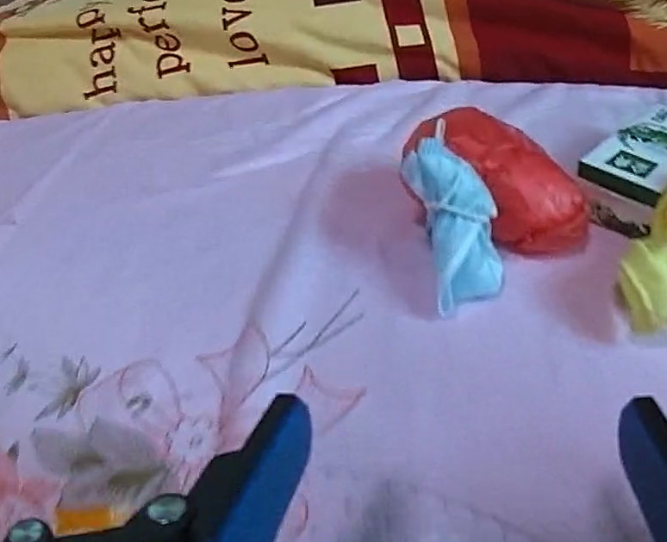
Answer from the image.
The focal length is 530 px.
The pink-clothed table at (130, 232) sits 323 mm from the camera.
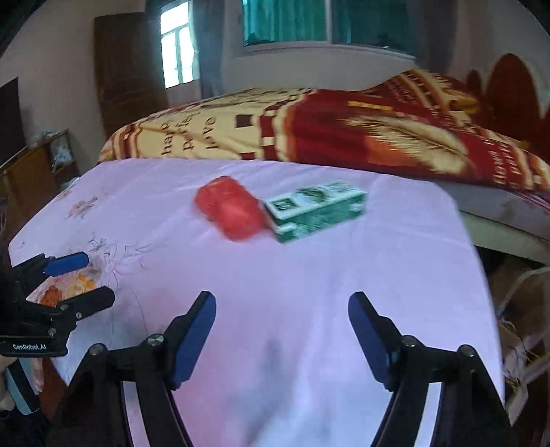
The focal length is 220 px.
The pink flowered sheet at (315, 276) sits 225 mm from the camera.
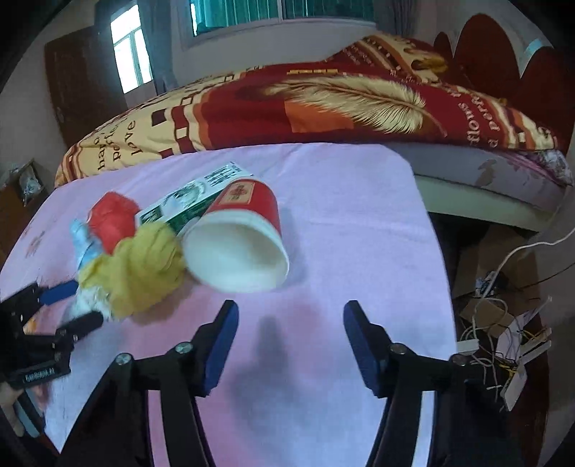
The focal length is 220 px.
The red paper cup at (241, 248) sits 138 mm from the camera.
